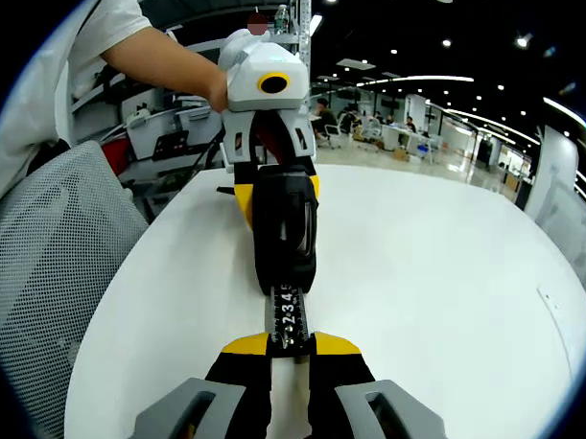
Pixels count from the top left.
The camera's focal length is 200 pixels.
<question>Report the depth value at the tape measure at (285, 229).
Options: 68 mm | 142 mm</question>
<answer>142 mm</answer>
<question>Now find how far the point at (175, 277) is from the tape measure at (285, 229).
Options: 124 mm | 192 mm</question>
<answer>124 mm</answer>
<question>Report the depth value at the point at (126, 215).
Options: 220 mm | 349 mm</question>
<answer>220 mm</answer>
<question>need distance the point at (126, 215) to the point at (430, 364)
Options: 261 mm | 382 mm | 557 mm | 179 mm</question>
<answer>382 mm</answer>
<question>From the camera, how far is the point at (439, 373)?
Options: 86 mm | 42 mm</question>
<answer>86 mm</answer>
<question>Quick one: depth of the point at (235, 284)?
Options: 352 mm | 40 mm | 171 mm | 83 mm</question>
<answer>171 mm</answer>
<question>Report the depth difference of the point at (383, 132) with respect to the point at (430, 364).
Options: 7725 mm | 4083 mm | 2158 mm | 14618 mm</question>
<answer>4083 mm</answer>
